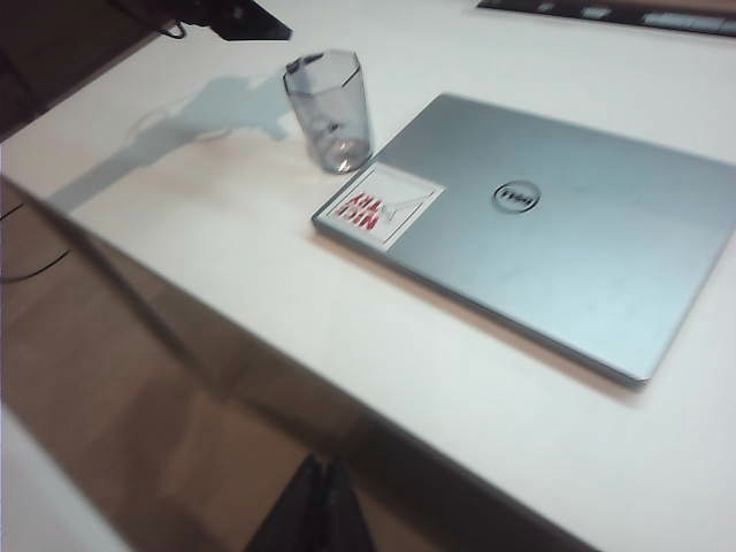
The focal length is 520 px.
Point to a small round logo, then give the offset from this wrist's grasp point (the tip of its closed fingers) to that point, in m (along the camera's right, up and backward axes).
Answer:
[515, 199], offset (0.136, 0.104, -0.374)

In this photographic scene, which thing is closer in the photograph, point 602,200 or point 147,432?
point 602,200

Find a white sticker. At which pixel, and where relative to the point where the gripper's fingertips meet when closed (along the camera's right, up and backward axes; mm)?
(381, 206), offset (15, 103, -407)

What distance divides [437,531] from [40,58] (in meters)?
2.775

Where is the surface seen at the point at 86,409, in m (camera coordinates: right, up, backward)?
(-0.790, -0.373, -1.444)

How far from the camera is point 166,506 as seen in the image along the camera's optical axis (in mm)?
1219

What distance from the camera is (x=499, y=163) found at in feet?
1.649

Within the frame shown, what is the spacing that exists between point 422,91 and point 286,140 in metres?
0.178

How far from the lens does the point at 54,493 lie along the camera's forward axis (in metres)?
0.419

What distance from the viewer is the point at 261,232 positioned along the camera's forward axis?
545 mm

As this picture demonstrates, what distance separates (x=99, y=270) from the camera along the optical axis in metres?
0.928

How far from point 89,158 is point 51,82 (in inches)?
94.00

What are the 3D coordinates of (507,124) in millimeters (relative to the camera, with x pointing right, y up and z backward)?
(136, 153, -536)

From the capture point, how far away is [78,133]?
0.767 m

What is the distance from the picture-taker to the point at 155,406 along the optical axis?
1403 millimetres

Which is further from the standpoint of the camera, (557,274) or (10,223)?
(10,223)

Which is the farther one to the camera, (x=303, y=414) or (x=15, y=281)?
(x=15, y=281)

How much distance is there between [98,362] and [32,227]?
872 millimetres

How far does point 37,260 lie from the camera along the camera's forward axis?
192.7cm
